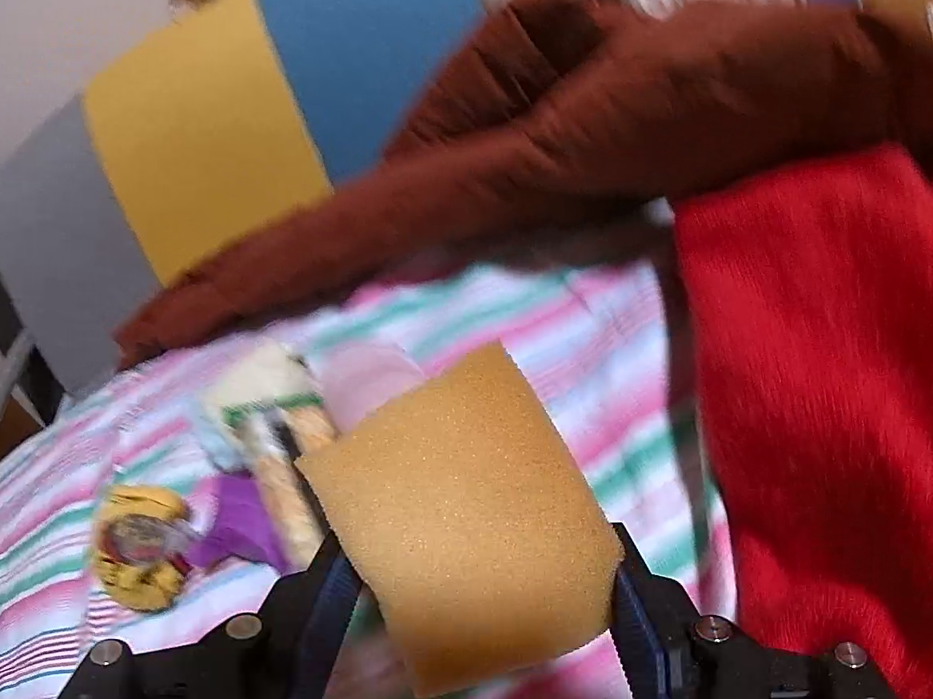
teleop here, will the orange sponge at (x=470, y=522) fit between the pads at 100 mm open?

yes

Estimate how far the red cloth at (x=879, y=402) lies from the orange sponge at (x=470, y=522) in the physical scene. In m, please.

~0.13 m

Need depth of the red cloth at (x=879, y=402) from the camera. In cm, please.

~11 cm

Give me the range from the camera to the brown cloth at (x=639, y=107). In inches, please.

~8 in

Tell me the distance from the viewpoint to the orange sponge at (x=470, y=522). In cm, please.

~9 cm

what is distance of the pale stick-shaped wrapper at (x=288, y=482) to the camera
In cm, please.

~19 cm

